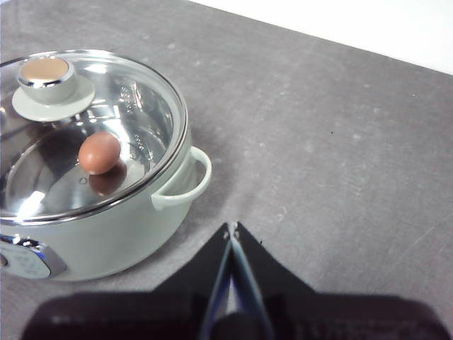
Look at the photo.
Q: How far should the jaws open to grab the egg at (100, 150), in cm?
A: About 5.0 cm
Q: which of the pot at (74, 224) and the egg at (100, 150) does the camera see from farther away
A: The egg
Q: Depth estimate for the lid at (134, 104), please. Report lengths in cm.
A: About 39.9 cm
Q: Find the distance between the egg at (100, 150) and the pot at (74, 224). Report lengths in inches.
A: About 5.0 in
